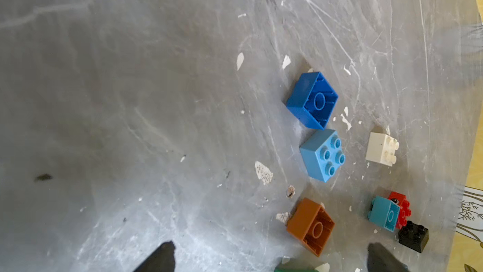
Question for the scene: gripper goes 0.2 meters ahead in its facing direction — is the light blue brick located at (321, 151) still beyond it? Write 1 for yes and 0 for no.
0

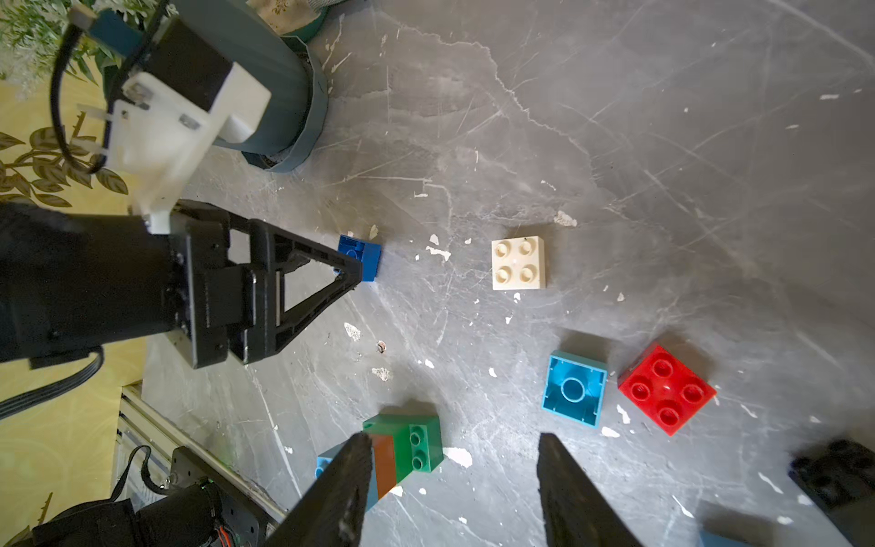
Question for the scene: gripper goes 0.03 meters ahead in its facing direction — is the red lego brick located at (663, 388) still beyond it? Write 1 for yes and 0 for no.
1

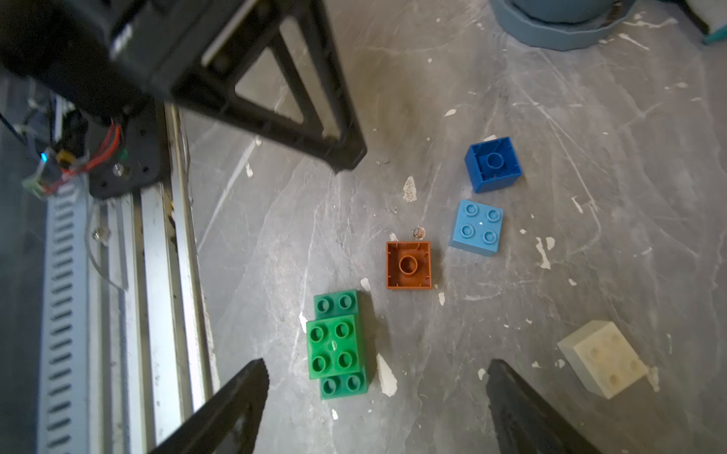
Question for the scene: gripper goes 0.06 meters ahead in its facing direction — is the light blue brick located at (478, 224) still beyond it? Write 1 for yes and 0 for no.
1

